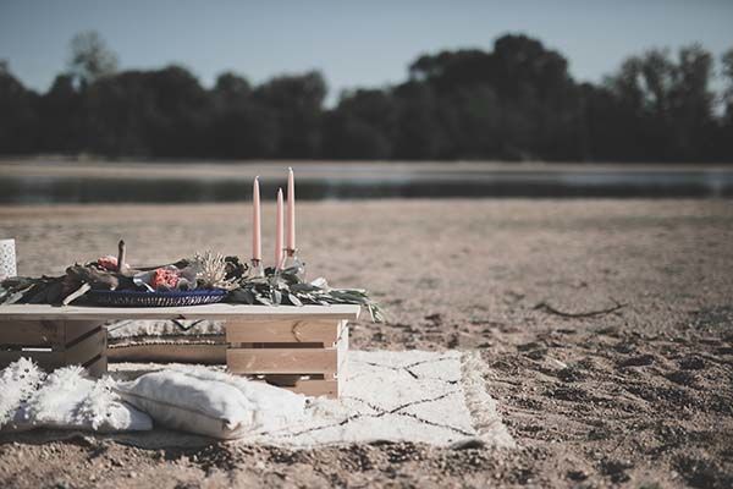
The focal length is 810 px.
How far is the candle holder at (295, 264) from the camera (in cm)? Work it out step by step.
Opposite edges: (296, 248), (296, 278)
True size: about 18.1 cm
Size in the image = 278 - 248 = 30 px
Distance = focal length * true size / size in the image = 810 * 18.1 / 30 = 488.7 cm
